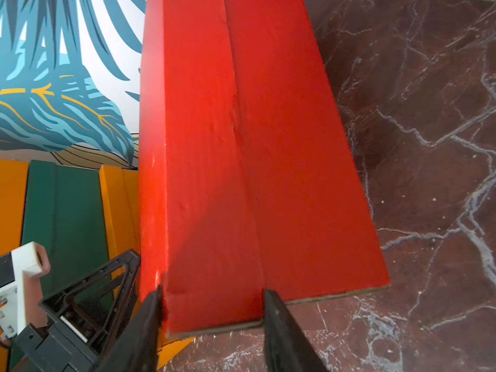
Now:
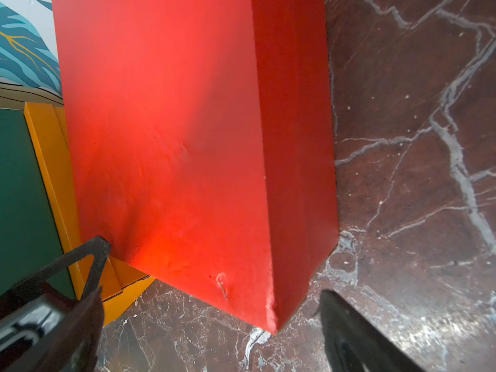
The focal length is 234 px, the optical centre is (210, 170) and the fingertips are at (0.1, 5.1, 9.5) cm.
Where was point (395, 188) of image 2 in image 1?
[433, 280]
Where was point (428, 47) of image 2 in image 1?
[448, 162]
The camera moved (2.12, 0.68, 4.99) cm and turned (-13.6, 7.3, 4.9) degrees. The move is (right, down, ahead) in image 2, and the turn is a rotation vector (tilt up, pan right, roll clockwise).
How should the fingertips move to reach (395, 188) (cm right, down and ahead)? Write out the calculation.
Same point in image 1: (433, 280)
Lens distortion: small
With the camera's turn undone = (433, 280) rotated by (13.6, -7.3, -4.9) degrees = (375, 196)
Disparity in x = 375 - 395 = -20 px
Pixels from centre = 375 - 210 = 165 px
Depth = (focal length · move right - pixels from centre · move ahead) / disparity = (234 · 2.12 - 165 · 4.99) / (-20) = (496.08 - 823.35) / (-20) = -327.27 / (-20) = 16.4 cm
Right of the camera = (x - centre x) · depth / focal length = (395 - 210) · 16.4 / 234 = 13.0 cm
Down from the camera = (y - centre y) · depth / focal length = (188 - 170) · 16.4 / 234 = 1.3 cm
From the fingertips = (right, down, depth) - fingertips = (13.0, 1.3, 16.4) - (0.1, 5.1, 9.5) = (12.9, -3.8, 6.9) cm
Between the fingers? no
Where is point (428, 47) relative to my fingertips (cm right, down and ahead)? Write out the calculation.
Same point in image 1: (448, 162)
Lens distortion: small, but non-square pixels can throw off triangulation
Depth ≈ 15.0 cm
Right of the camera ≈ 14.0 cm
Down from the camera ≈ -7.4 cm
From the fingertips = (right, down, depth) - fingertips = (14.0, -7.4, 15.0) - (0.1, 5.1, 9.5) = (13.9, -12.5, 5.5) cm
Between the fingers? no
